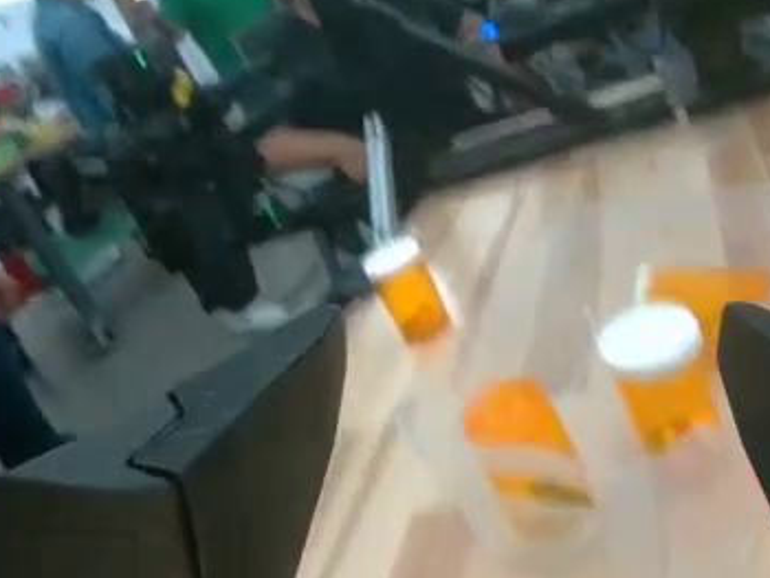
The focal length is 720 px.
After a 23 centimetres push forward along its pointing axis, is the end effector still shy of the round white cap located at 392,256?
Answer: Yes.
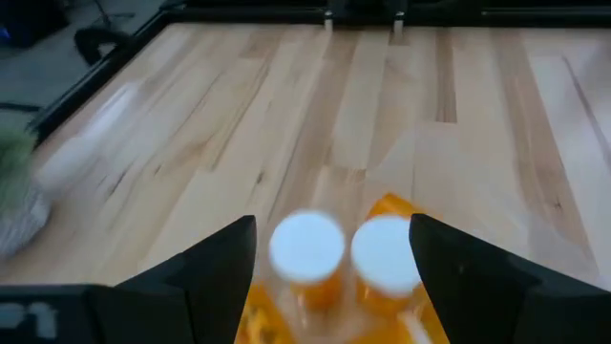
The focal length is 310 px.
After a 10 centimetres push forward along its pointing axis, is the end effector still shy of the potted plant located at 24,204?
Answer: Yes.
